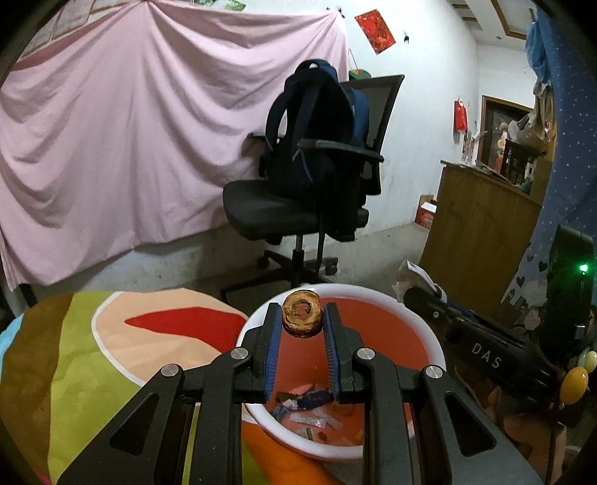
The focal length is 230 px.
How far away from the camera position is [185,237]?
98.9 centimetres

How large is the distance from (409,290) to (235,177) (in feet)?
3.112

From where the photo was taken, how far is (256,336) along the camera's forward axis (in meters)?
0.088

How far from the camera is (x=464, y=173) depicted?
1.970 feet

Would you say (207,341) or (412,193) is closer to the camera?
(207,341)

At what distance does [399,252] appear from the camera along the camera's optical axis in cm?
158.5

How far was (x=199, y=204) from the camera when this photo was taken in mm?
932

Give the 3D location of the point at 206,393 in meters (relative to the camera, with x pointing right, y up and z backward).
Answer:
(-0.027, -0.042, -0.054)

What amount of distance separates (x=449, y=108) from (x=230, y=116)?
236.2 centimetres

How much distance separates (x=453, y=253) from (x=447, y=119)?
211.0 centimetres

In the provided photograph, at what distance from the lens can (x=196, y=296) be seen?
0.298m

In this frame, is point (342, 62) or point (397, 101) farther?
point (397, 101)

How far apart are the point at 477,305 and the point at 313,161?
2.429 ft

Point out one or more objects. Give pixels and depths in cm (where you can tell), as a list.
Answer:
- brown ring-shaped scrap (301, 314)
- black office chair (299, 213): 61.1 cm
- wooden cabinet (481, 239): 58.8 cm
- colourful cover (112, 358)
- blue backpack (317, 127): 56.9 cm
- pink sheet (131, 131): 62.5 cm

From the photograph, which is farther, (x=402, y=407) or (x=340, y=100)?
(x=340, y=100)

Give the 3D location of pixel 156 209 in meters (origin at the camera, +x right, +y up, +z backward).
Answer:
(-0.614, 0.179, -0.827)

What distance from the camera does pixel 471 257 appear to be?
0.634m

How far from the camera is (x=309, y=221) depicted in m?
0.605
